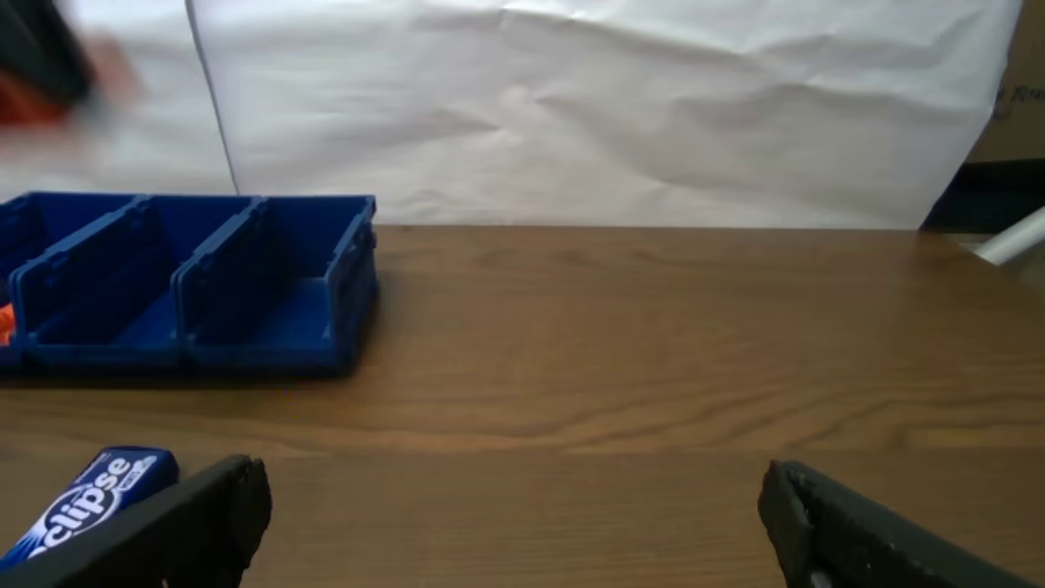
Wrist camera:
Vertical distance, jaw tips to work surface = 17 centimetres
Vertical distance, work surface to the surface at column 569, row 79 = 16 centimetres
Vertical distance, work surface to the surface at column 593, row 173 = 7 centimetres
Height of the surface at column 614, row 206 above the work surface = 3 centimetres
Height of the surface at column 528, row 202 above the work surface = 3 centimetres
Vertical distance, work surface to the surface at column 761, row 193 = 4 centimetres
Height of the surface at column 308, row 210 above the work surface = 7 centimetres
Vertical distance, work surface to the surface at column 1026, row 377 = 0 centimetres
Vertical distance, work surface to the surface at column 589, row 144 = 10 centimetres
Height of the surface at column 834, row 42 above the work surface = 20 centimetres
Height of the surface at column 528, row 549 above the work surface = 0 centimetres
